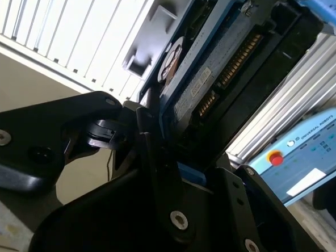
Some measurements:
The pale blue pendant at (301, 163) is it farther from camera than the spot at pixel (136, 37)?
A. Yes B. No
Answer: A
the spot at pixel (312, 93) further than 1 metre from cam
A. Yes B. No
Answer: B
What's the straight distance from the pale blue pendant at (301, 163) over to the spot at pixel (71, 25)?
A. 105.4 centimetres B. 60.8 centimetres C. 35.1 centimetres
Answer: B
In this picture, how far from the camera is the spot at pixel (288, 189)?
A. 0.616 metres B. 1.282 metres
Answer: A
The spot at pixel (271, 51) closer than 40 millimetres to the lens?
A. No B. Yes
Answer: A
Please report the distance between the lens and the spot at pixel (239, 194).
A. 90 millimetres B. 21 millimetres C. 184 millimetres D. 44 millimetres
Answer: A
